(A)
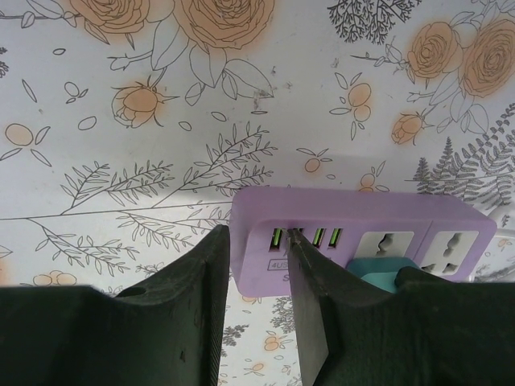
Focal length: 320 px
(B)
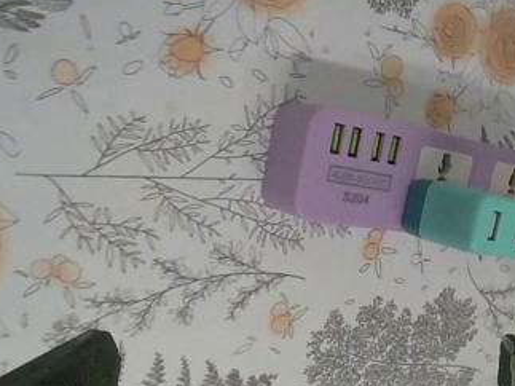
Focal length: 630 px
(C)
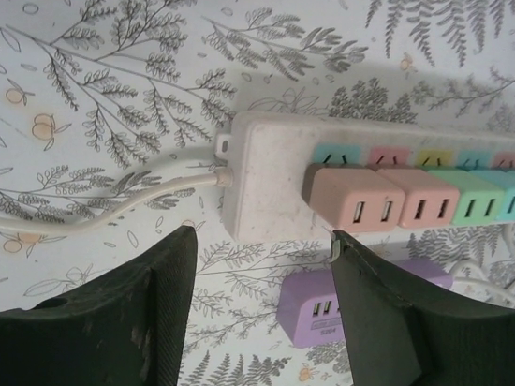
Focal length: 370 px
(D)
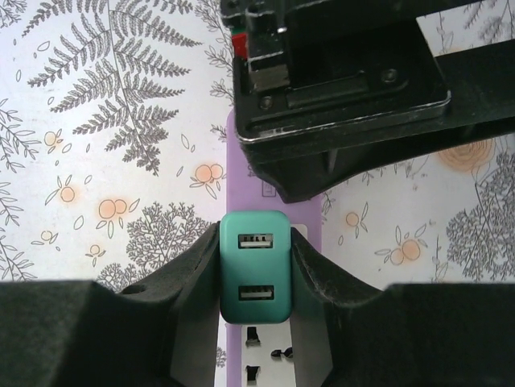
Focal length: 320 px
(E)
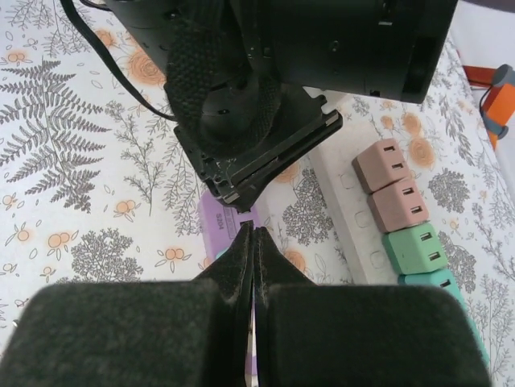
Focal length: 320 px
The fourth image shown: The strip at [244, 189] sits 16.2 cm from the camera.
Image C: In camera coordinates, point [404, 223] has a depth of 20.8 cm.
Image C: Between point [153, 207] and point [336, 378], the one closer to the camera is point [153, 207].
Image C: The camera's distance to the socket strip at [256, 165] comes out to 20.9 cm.
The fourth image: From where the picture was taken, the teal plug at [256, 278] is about 11.9 cm away.
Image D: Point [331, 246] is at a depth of 19.3 cm.
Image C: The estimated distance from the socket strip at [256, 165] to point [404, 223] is 9.0 cm.
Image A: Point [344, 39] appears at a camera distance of 14.2 cm.
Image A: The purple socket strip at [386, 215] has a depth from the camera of 16.4 cm.
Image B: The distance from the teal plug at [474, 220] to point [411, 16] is 11.4 cm.
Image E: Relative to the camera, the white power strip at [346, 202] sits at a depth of 32.0 cm.
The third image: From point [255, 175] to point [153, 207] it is 6.8 cm.
